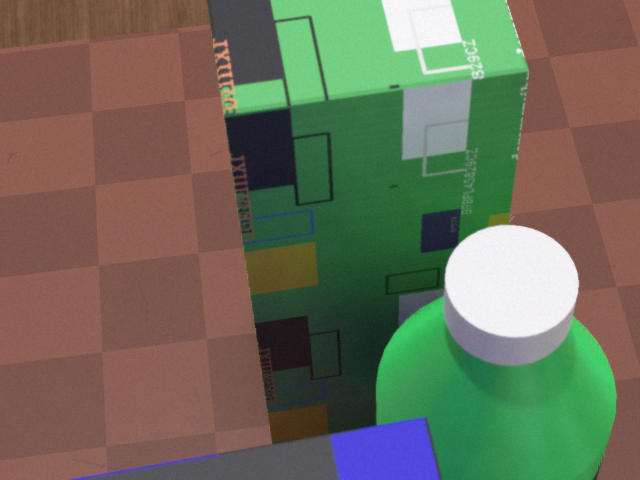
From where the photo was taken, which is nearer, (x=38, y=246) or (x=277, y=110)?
(x=277, y=110)

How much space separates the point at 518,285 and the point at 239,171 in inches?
2.93

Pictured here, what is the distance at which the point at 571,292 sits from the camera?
31.0 centimetres

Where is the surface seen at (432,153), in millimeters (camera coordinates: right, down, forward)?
(28, -22, 343)

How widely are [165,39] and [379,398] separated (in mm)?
281

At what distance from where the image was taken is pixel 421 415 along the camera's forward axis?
0.339 m

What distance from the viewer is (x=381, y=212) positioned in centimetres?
36.1

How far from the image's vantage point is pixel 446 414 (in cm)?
33.3

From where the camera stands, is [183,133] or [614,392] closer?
[614,392]

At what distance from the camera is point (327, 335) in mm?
409

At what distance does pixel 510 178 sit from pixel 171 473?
0.126 meters

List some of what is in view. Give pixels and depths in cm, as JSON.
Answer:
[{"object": "box", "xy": [359, 177], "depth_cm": 34.7}]

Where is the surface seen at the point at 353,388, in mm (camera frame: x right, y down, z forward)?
(11, 47, 438)

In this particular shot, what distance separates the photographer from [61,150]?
55.9 cm

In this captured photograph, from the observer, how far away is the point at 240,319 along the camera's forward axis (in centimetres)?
51.1

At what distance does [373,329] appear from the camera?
1.345 feet

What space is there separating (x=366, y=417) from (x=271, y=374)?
49mm

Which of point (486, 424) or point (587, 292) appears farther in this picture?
point (587, 292)
